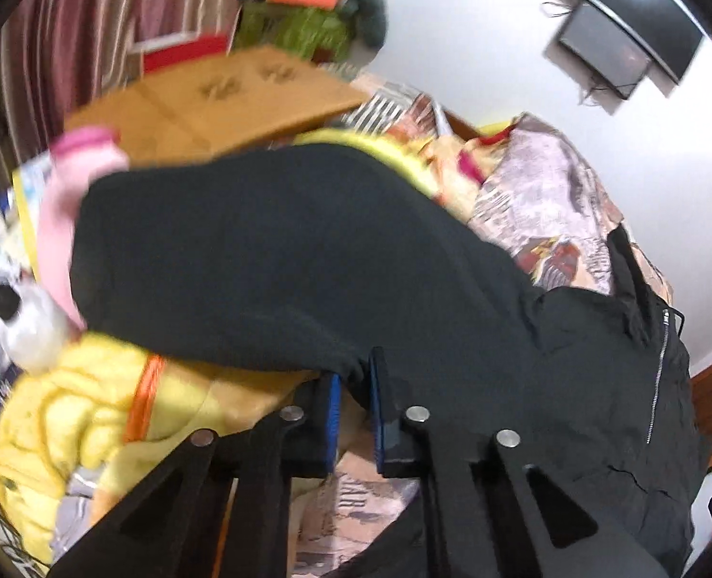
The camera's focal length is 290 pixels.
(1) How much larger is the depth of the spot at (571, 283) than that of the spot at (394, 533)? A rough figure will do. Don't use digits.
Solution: Two hundred five millimetres
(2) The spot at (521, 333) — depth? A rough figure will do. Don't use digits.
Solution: Two hundred eighteen millimetres
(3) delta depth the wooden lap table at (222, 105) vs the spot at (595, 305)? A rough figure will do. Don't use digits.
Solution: Seventy-four millimetres
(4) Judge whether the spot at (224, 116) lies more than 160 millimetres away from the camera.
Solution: Yes
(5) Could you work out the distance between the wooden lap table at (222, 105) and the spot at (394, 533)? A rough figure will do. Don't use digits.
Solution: Five hundred twenty-five millimetres
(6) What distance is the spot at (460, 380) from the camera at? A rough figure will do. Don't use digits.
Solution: One hundred seventy-two millimetres
